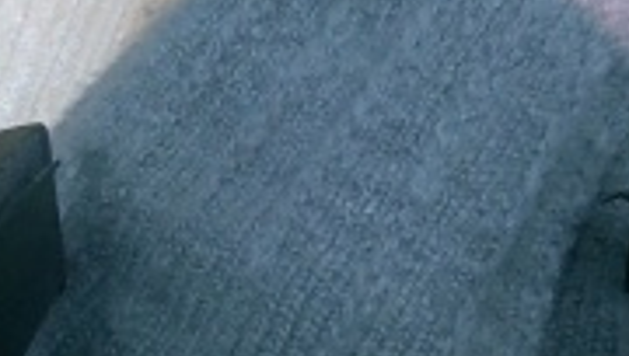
I'm checking: the grey mitten at <323, 326> further than 37 mm from the camera? Answer yes or no.
Yes
What's the depth of pixel <508, 64> in this frame?
~101 mm
I need the actual distance from the grey mitten at <323, 326> to pixel <270, 102>, not the on-screen one.
~29 mm
Looking at this photo, what's the depth of pixel <138, 116>?
~100 mm
